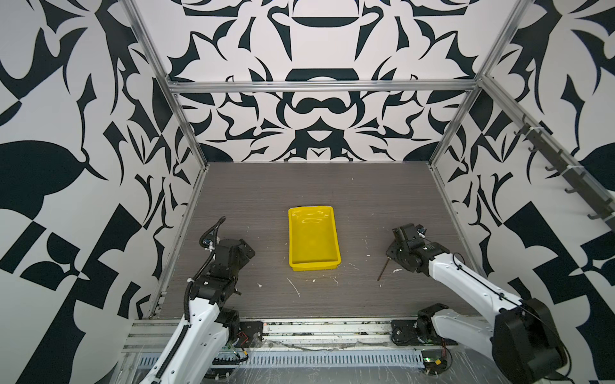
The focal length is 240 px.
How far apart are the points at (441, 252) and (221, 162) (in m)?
1.062
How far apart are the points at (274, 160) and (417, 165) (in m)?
0.739
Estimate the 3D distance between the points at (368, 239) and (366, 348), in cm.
36.8
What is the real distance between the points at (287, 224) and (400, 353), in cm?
54.0
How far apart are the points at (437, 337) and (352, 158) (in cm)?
83.9
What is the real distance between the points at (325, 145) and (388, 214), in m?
0.442
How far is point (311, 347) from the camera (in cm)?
73.8
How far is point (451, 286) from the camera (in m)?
0.549
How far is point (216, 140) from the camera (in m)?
1.187
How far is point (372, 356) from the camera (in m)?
0.719
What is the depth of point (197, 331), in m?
0.498
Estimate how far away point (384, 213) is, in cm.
104.7
